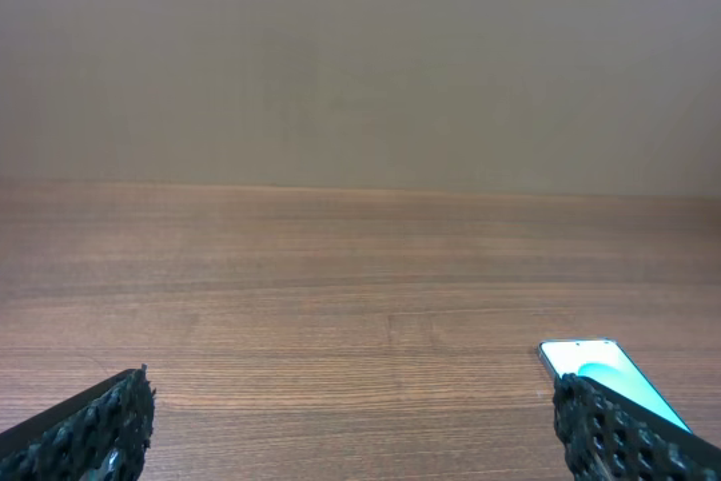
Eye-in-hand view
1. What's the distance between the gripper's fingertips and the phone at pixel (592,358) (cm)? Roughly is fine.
Approximately 32 cm.
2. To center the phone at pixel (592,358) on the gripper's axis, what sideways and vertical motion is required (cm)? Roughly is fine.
18 cm right / 16 cm down.
